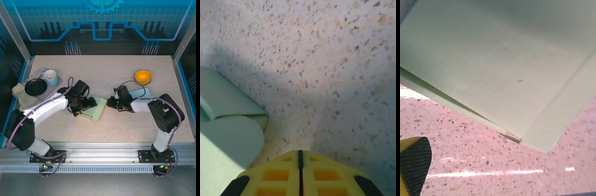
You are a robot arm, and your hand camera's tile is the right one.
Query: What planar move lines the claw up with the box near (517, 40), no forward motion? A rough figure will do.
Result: left: 2 mm, up: 39 mm
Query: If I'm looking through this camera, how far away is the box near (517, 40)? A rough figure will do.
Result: 114 mm
